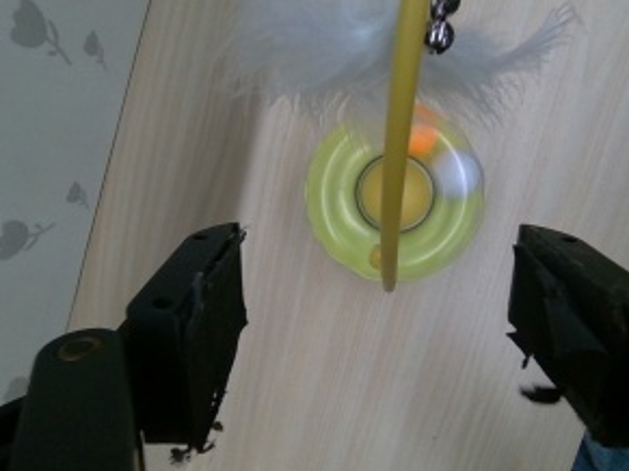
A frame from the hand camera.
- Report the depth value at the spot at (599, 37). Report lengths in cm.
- 25.2 cm.
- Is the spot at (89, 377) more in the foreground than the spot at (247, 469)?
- Yes.
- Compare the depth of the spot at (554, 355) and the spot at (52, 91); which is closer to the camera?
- The spot at (554, 355).
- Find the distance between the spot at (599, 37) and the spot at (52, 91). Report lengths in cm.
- 28.3 cm.
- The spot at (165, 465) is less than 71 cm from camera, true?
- Yes.
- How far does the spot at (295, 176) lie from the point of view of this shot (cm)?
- 27.7 cm.
